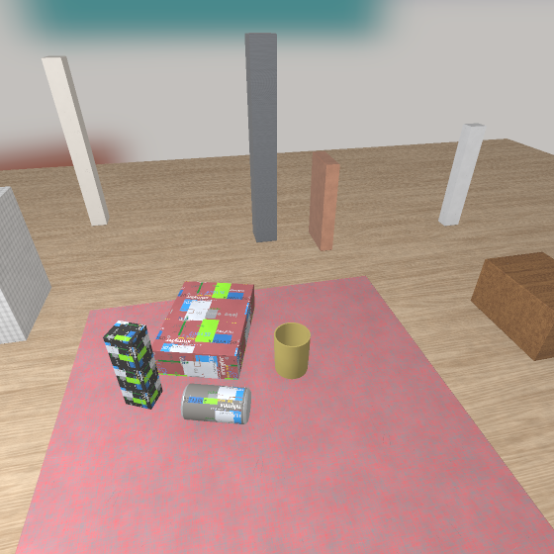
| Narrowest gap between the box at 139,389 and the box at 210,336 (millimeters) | 37 |
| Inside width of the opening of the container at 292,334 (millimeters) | 70 |
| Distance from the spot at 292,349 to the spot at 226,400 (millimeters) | 162 |
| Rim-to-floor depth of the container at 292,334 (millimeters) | 93 |
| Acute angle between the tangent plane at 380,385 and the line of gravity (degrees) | 90 |
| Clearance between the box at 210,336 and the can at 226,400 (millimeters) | 54 |
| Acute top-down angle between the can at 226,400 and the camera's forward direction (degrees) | 84 |
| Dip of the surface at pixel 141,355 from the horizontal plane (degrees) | 90 |
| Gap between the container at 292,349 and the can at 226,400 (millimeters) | 92 |
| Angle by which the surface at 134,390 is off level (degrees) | 90 |
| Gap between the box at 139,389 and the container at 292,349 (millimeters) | 239 |
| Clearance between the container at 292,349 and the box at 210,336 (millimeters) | 72 |
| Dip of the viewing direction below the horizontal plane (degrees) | 34 |
